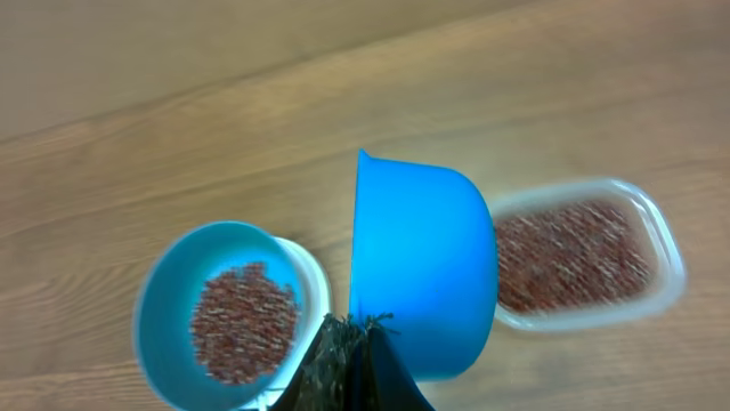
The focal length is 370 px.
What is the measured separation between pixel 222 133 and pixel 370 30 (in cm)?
24.8

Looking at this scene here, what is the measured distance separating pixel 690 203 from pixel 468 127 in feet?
0.77

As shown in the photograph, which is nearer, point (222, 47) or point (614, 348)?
point (614, 348)

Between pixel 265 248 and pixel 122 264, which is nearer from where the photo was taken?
pixel 265 248

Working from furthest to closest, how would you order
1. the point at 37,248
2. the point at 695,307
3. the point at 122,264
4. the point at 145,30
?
the point at 37,248 > the point at 122,264 > the point at 145,30 > the point at 695,307

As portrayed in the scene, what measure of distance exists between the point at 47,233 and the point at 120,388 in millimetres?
264

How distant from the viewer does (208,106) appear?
0.54 metres

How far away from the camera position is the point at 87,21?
0.43 meters

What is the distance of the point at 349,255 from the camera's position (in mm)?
426

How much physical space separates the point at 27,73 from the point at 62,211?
192 millimetres

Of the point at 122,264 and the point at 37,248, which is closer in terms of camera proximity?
the point at 122,264

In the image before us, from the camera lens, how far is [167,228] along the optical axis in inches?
19.28

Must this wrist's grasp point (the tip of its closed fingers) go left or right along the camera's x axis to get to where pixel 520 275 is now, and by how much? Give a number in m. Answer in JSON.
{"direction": "right", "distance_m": 0.146}

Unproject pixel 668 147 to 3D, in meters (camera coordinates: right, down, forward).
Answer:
(0.325, -0.059, 0.387)

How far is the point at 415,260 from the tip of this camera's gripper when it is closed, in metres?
0.03

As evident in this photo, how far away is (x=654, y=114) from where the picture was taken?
0.40 m

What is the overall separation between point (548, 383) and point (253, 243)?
318 mm

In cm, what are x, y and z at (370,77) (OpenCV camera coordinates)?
(1.1, -17.0, 49.6)

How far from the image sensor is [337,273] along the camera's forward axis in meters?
0.42

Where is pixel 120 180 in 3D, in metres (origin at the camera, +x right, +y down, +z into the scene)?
(-0.351, -0.033, 0.533)

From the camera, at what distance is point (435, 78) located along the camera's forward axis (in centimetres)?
47.4

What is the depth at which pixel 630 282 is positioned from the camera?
1.032 ft

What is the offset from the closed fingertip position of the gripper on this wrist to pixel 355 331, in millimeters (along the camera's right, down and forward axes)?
(-1, -6, -11)

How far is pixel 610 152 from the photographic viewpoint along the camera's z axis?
0.40 metres

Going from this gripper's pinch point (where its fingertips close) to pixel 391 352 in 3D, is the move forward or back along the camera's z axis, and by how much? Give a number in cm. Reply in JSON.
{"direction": "back", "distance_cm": 2.2}

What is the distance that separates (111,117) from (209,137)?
191 millimetres

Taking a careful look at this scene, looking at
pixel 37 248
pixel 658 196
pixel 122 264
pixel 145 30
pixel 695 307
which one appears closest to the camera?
pixel 695 307
